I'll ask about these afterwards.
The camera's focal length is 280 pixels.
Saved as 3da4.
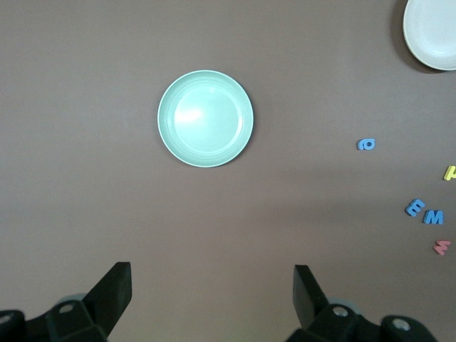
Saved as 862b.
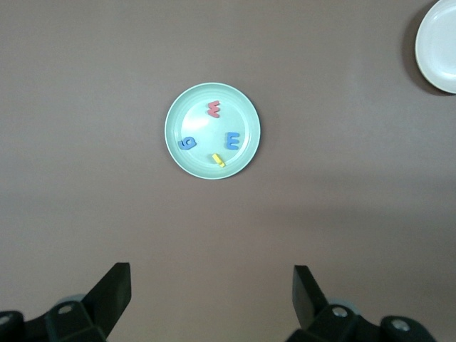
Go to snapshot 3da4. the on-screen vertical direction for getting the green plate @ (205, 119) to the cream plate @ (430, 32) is up
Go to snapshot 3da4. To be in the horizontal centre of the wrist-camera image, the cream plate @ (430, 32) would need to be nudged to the left.
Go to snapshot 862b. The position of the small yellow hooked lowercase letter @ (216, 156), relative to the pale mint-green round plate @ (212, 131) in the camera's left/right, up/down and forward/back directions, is 8 millimetres to the right, 55 millimetres down and 1 millimetre back.
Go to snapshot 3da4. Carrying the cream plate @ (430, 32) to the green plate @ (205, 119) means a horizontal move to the left in the frame.
